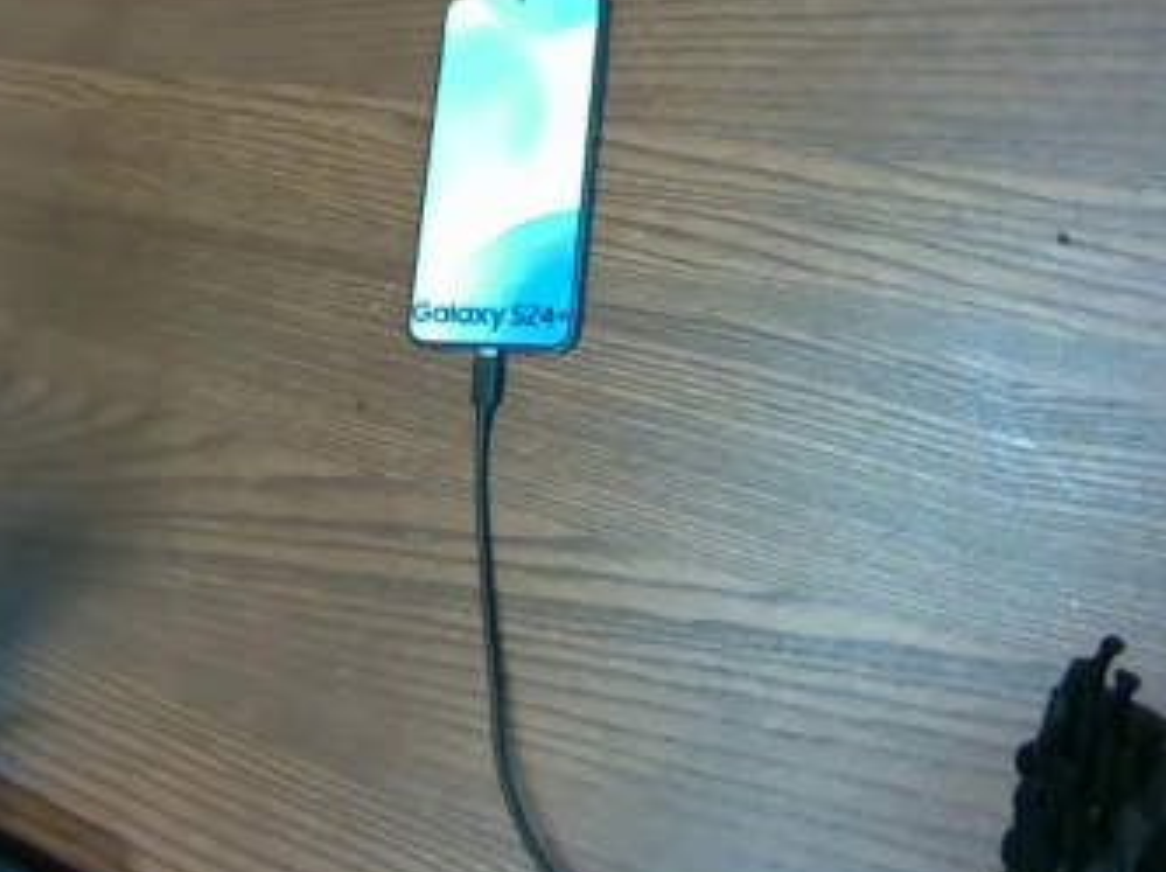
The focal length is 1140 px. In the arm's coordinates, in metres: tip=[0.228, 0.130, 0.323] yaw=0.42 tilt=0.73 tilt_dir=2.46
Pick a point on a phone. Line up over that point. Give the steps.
Phone: pixel (523, 36)
Going straight down, the gripper lands at: (851, 604)
Error right in the image: about -0.119 m
Error up in the image: about 0.235 m
Image right, in the arm's axes = (cos(yaw), sin(yaw)) = (cos(0.42), sin(0.42)) = (0.913, 0.408)
Image up, in the arm's axes = (-sin(yaw), cos(yaw)) = (-0.408, 0.913)
Move = error right * image right + error up * image up = -0.119 * (0.913, 0.408) + 0.235 * (-0.408, 0.913) = (-0.205, 0.166) m
Goal = tip + move = (0.228, 0.130) + (-0.205, 0.166) = (0.023, 0.296) m
Distance to move = sqrt((-0.205)^2 + 0.166^2) = 0.264 m
Already lined up (within 0.02 m)? 0.264 >= 0.02, so no
